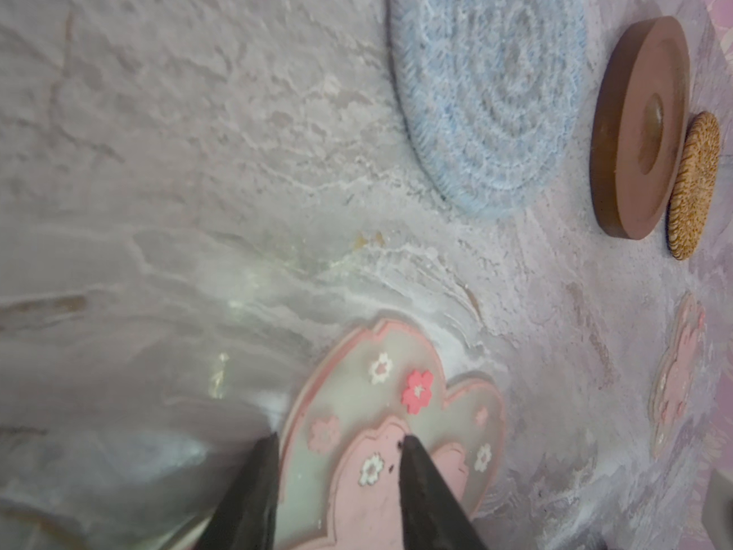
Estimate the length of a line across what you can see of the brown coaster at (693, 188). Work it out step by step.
Actual size ~ 10.6 cm
Edges: (676, 257), (712, 114)
Size in the image = sqrt((712 - 676)**2 + (257 - 114)**2) = 147 px
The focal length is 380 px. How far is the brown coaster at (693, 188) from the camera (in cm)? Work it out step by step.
Depth = focal length * actual size / size in the image = 380 * 10.6 / 147 = 27.4 cm
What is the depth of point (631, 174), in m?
0.197
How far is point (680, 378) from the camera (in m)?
0.382
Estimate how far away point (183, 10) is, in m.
0.071
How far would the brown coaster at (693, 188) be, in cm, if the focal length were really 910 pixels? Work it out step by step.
Depth = focal length * actual size / size in the image = 910 * 10.6 / 147 = 65.6 cm
